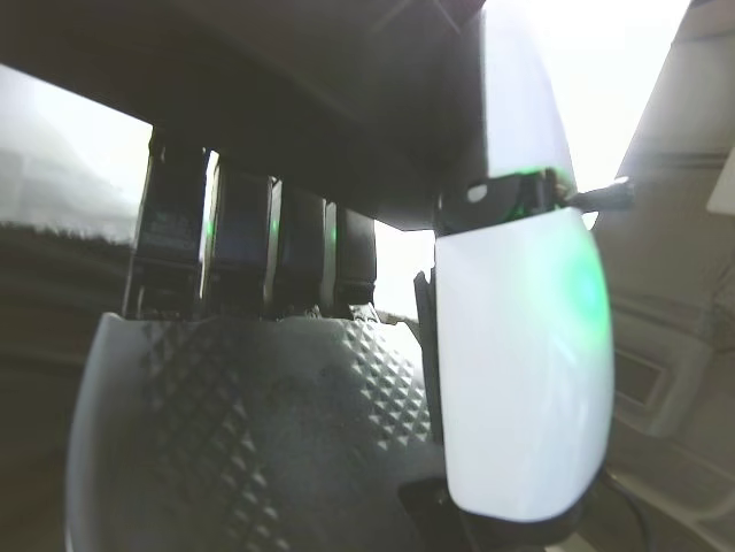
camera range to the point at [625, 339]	1.570 m
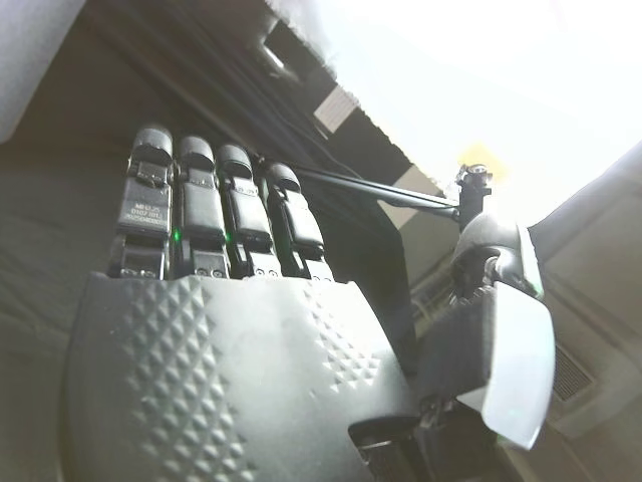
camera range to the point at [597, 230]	1.599 m
